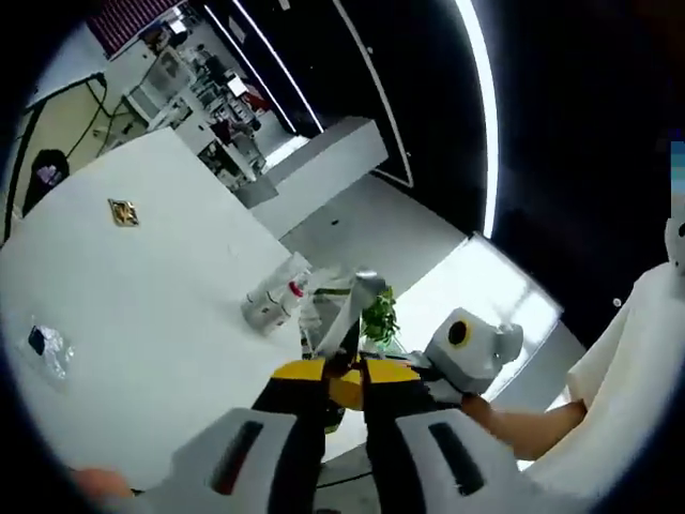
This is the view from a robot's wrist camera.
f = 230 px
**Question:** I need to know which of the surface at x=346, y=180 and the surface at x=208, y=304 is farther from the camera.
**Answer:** It would be the surface at x=346, y=180.

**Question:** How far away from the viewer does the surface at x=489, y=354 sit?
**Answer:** 14.9 centimetres from the camera.

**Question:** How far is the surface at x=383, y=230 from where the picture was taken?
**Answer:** Looks like 341.5 centimetres.

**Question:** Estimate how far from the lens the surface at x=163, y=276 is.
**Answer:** Around 28.3 centimetres.

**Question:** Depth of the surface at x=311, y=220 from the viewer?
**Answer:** Maybe 405.0 centimetres.

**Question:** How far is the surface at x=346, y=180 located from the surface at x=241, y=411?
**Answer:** Roughly 338.8 centimetres in a straight line.

